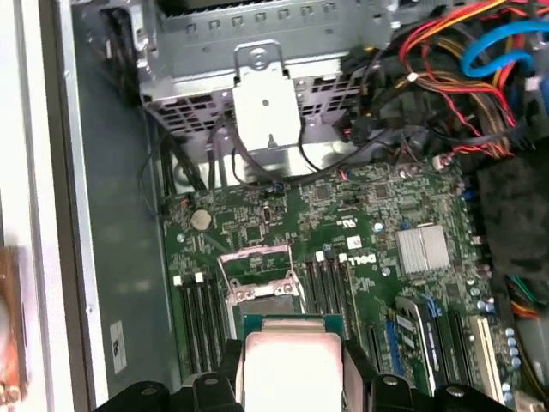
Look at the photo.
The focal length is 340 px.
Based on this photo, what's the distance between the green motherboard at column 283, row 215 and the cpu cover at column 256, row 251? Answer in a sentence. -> The estimated distance from the cpu cover at column 256, row 251 to the green motherboard at column 283, row 215 is 0.044 metres.
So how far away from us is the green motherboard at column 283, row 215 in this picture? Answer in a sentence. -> From the viewpoint of this photo, the green motherboard at column 283, row 215 is 0.338 metres away.
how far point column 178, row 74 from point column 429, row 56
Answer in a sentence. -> The distance separating point column 178, row 74 and point column 429, row 56 is roughly 0.198 metres.
